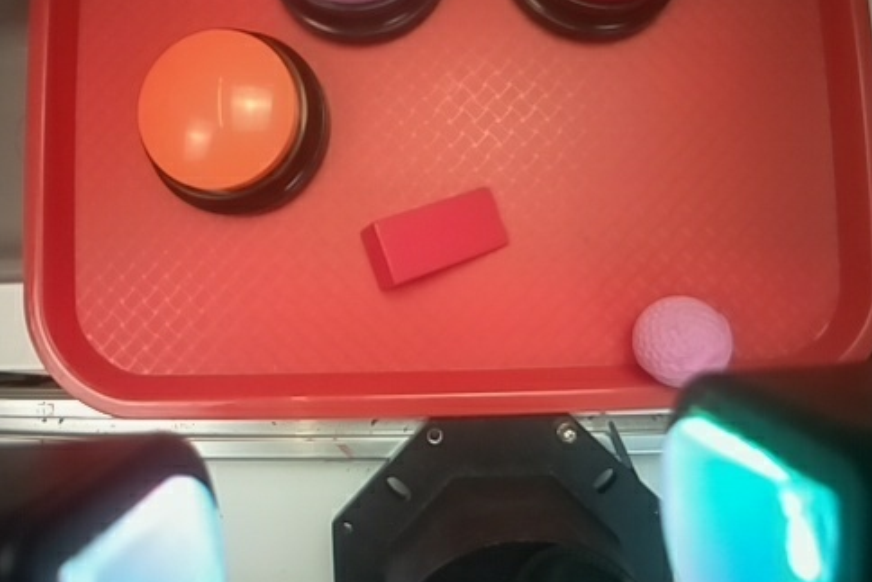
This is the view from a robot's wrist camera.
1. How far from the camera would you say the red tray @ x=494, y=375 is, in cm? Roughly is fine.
Approximately 29 cm.
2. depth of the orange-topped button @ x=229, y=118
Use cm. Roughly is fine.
Approximately 26 cm.
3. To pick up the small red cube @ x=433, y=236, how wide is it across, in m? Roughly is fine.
Approximately 0.03 m.
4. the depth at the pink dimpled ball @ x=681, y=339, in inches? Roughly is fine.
Approximately 11 in.
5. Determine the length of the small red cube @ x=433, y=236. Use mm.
Approximately 68 mm.
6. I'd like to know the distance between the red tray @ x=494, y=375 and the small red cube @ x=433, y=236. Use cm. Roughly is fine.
Approximately 7 cm.
